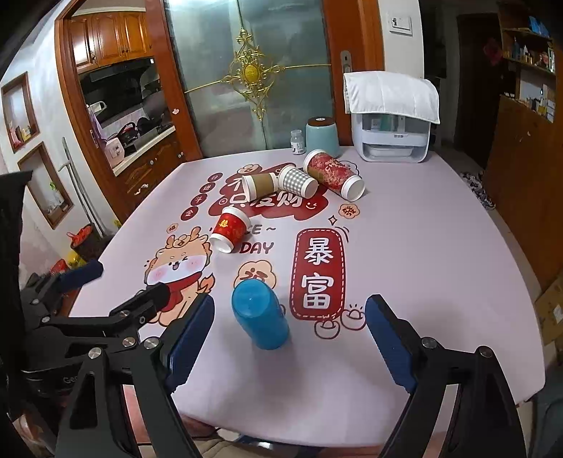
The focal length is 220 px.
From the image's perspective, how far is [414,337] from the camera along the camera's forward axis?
0.08 meters

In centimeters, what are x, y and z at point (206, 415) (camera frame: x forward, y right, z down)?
(22.6, -11.6, 27.3)

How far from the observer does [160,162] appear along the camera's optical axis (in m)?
1.75

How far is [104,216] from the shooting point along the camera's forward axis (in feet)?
4.28

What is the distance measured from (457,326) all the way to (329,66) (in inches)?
34.48

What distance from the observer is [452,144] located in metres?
2.46

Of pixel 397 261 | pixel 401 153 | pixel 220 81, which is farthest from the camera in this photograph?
pixel 220 81

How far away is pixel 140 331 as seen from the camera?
1.130ft

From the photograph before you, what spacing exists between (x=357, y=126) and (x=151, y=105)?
2.44 metres

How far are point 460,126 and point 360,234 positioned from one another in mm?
3322

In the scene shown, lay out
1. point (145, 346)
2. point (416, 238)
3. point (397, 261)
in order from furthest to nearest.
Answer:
point (416, 238)
point (397, 261)
point (145, 346)

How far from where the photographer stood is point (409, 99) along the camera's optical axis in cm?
49.3

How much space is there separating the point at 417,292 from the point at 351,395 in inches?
8.22

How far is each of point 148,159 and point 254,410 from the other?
1956 mm

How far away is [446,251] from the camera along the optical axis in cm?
37.1

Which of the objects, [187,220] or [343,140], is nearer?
[187,220]

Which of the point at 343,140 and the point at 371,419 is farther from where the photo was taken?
the point at 343,140

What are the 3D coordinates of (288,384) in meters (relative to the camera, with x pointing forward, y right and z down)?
(0.256, 0.008, 0.218)

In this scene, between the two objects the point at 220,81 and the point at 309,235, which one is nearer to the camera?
the point at 309,235

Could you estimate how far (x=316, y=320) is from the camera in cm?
32.7

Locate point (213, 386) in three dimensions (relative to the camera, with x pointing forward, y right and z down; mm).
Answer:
(263, -107, 237)

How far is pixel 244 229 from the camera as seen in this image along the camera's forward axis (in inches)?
18.77

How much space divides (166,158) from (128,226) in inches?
57.16
